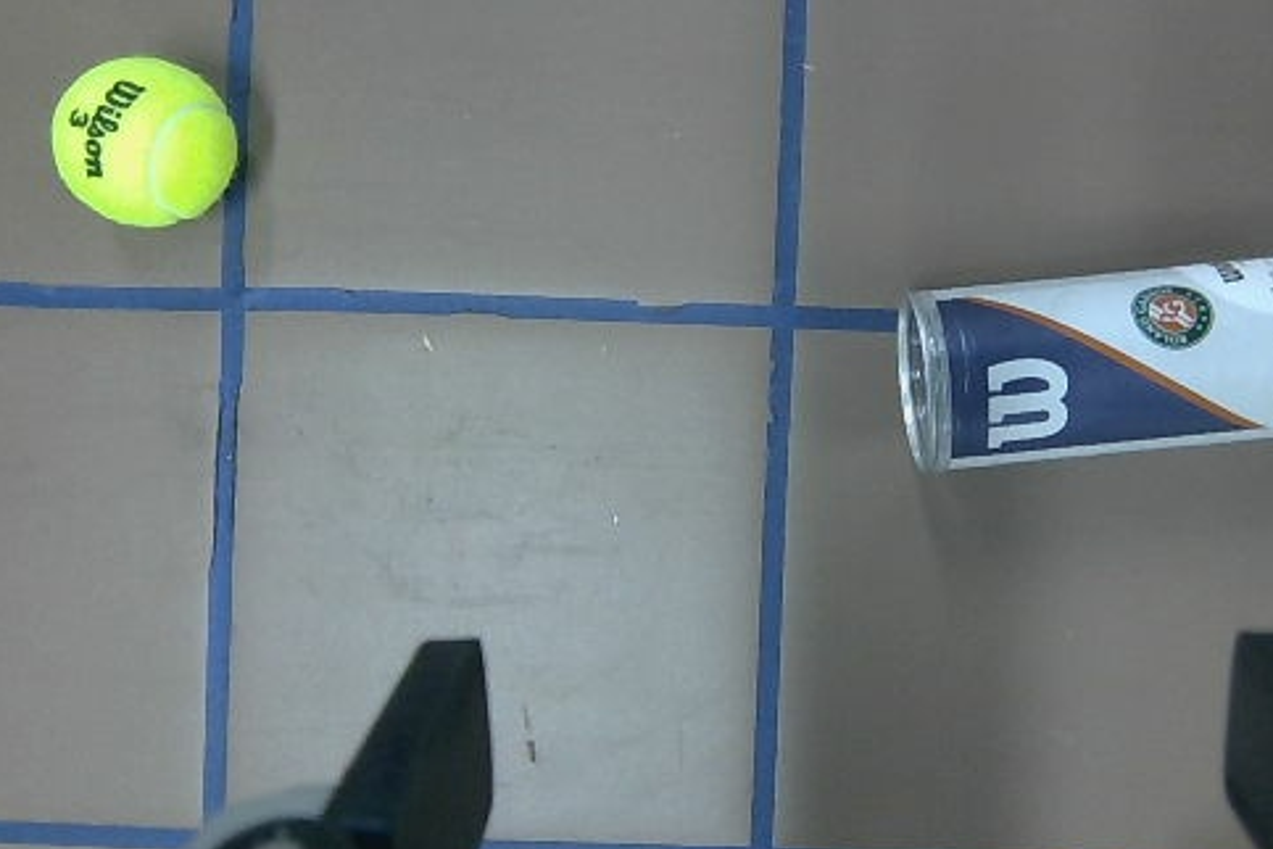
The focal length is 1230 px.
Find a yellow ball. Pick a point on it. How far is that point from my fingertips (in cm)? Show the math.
Where the fingertips would meet: at (856, 666), depth: about 15.9 cm
Yellow ball: at (143, 141), depth: about 47.6 cm
Ahead = object depth - fingertip depth = 47.6 - 15.9 = 31.7 cm
Right of the fingertips: about -25.3 cm
Down from the fingertips: about -12.6 cm
Total distance = sqrt(ahead^2 + right^2 + down^2) = sqrt(31.7^2 + (-25.3)^2 + (-12.6)^2) = 42.5 cm
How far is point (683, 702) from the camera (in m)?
0.538
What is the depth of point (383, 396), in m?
0.535
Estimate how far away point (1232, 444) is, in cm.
54.3
